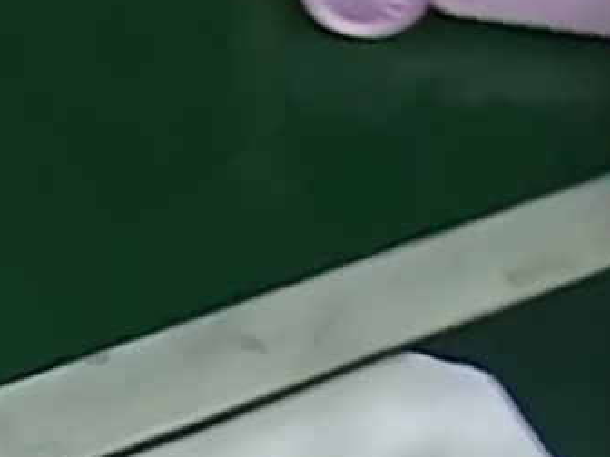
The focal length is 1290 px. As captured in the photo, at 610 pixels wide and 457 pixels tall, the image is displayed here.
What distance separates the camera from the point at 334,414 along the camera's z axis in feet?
1.491

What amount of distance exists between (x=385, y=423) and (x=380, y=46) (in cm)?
23.9

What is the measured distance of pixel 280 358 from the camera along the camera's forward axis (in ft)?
1.570

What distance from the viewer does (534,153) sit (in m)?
0.624

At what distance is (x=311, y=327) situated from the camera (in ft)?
1.602

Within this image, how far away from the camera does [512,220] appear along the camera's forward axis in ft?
1.789

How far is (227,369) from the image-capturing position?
0.472m

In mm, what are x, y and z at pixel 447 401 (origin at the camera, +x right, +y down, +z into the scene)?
(50, 61, 453)

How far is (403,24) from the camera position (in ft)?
1.989

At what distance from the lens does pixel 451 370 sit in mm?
461

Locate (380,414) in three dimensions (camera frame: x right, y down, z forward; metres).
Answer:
(0.026, 0.065, 0.453)

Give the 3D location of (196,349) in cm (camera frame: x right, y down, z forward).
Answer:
(-4.0, 4.4, 47.3)

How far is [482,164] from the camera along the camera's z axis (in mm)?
629

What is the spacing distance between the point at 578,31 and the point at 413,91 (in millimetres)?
82
